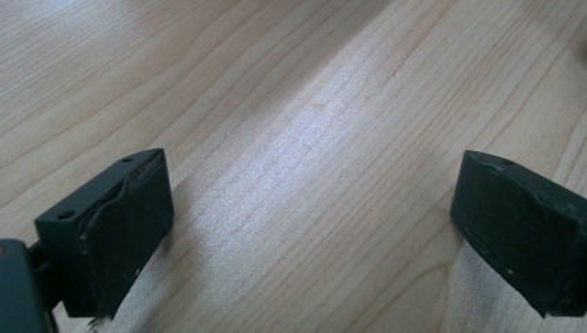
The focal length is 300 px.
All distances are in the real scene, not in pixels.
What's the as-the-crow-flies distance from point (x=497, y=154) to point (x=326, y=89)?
6.9 cm
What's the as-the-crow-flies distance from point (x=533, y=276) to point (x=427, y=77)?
8.5 cm
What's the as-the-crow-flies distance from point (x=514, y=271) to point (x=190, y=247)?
8.9 cm
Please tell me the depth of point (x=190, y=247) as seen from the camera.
9.6 cm
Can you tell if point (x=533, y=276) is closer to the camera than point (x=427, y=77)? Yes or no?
yes
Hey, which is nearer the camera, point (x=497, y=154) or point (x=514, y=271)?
point (x=514, y=271)
